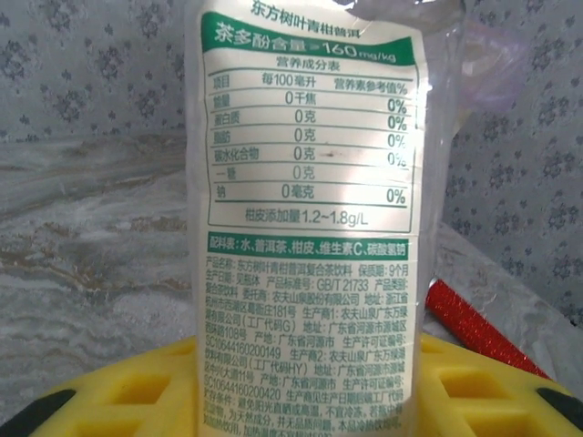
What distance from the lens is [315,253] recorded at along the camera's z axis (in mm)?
61

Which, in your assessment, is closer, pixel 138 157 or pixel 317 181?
pixel 317 181

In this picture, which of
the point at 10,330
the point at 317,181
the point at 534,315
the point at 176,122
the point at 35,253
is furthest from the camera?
the point at 176,122

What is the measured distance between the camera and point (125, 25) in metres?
0.501

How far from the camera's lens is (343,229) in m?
0.061

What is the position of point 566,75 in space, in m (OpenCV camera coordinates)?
(0.409, -0.218, 0.535)

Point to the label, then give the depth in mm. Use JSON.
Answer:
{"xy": [310, 228], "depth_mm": 61}

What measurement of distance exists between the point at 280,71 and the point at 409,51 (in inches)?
0.99

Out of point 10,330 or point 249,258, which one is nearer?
point 249,258

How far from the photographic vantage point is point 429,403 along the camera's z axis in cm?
6.4

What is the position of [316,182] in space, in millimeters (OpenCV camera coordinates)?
(3, -6, 61)

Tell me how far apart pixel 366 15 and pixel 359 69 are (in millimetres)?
13

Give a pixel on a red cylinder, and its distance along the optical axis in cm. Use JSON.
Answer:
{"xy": [478, 328], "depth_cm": 41.8}

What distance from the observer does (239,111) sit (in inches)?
2.46

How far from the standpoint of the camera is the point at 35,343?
0.300m

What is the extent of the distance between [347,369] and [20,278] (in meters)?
0.393

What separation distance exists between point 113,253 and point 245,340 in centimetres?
38.2

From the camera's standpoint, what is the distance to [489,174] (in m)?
0.651

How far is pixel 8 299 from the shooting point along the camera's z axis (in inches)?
12.64
